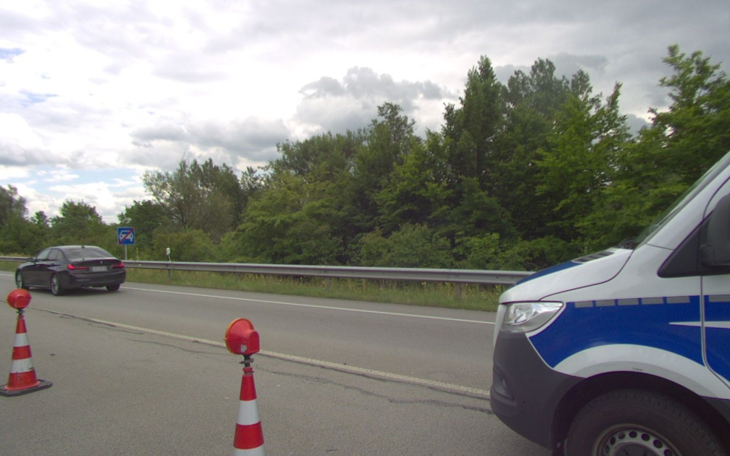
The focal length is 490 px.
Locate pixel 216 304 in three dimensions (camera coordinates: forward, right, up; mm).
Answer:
(12142, -3734, -1850)

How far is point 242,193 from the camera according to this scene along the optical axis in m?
75.3

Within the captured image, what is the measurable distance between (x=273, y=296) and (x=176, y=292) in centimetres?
350

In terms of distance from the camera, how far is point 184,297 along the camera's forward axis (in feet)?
44.6

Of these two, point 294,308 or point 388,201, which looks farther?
point 388,201

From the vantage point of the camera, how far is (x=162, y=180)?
48.6 metres

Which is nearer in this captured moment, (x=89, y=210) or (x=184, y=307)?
(x=184, y=307)

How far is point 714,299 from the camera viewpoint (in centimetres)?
234

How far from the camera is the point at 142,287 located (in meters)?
16.9

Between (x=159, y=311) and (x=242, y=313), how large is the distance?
1937mm

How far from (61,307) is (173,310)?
3155mm

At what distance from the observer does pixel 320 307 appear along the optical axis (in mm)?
11030

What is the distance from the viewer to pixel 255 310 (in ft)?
34.8

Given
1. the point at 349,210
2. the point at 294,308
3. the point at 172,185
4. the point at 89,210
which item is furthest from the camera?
the point at 89,210

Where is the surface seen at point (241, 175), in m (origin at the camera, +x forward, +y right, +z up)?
(78.13, -19.77, 8.12)

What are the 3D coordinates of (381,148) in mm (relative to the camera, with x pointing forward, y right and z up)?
(21805, 721, 3425)

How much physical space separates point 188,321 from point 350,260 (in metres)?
13.6

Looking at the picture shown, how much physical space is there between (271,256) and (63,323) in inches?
449

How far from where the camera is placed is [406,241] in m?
16.1

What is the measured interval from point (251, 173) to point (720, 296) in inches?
3148

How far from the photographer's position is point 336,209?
80.1ft

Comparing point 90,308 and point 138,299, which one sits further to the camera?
point 138,299

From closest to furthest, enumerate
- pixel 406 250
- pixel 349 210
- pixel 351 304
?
pixel 351 304, pixel 406 250, pixel 349 210
